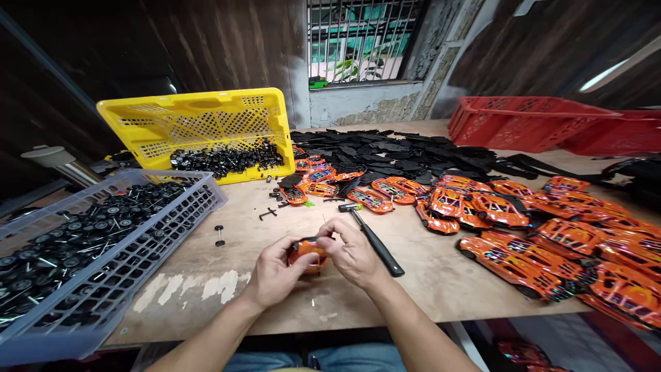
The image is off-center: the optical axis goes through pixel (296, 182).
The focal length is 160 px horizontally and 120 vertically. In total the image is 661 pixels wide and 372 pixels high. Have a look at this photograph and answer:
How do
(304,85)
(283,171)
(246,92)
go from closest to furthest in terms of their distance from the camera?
(246,92)
(283,171)
(304,85)

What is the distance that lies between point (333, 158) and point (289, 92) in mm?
1576

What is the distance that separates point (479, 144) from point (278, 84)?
178.9cm

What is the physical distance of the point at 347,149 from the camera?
738 millimetres

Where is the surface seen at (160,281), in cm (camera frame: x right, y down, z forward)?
(-26.4, 25.5, 31.3)

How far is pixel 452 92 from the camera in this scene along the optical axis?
1776 mm

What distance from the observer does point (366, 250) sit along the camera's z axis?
0.211 metres

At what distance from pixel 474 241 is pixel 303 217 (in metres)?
0.362

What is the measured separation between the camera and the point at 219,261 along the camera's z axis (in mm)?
342

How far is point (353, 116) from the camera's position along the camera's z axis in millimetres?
2003

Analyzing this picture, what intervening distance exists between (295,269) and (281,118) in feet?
1.650

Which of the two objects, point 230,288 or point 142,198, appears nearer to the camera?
point 230,288

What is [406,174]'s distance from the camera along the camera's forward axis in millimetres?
551

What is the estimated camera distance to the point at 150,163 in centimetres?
52.1

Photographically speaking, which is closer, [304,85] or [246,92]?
[246,92]

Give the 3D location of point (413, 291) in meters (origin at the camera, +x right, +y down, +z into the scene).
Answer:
(0.202, 0.244, 0.273)

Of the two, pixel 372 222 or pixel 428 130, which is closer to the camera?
pixel 372 222

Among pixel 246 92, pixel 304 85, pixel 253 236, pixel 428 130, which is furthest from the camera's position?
pixel 304 85

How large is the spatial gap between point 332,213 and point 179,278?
14.98 inches

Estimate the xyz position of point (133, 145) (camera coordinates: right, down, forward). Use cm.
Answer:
(-47.6, -14.9, 47.1)

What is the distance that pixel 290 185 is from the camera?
521 mm

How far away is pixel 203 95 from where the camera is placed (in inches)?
16.97

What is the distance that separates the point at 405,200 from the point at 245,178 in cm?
52.0
